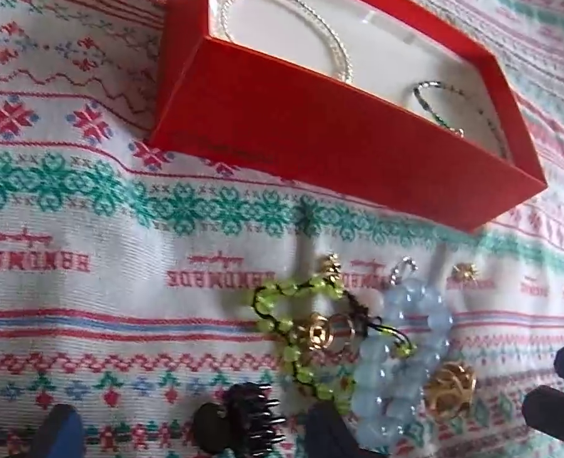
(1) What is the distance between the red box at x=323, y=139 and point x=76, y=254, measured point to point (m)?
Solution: 0.098
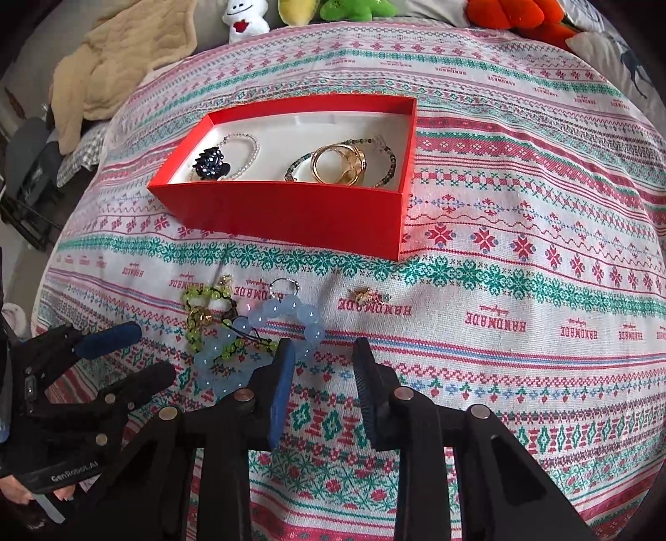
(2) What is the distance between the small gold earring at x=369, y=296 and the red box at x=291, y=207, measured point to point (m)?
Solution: 0.065
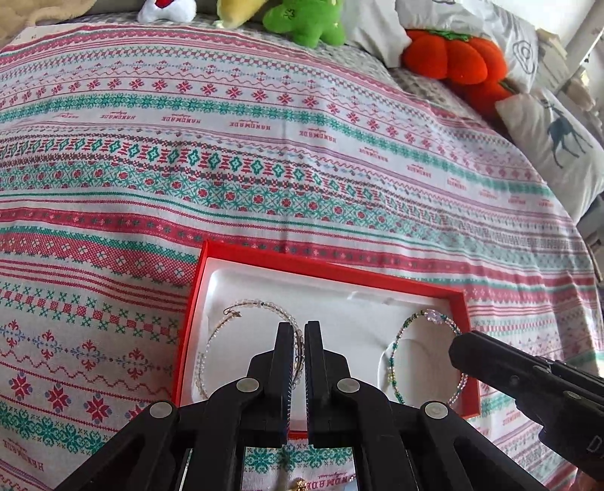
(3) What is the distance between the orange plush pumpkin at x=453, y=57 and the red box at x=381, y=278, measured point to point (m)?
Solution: 0.713
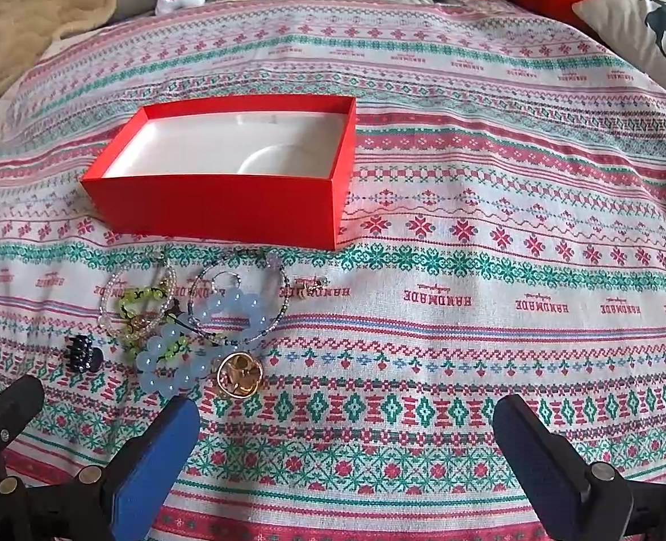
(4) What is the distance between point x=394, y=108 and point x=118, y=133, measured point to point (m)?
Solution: 0.239
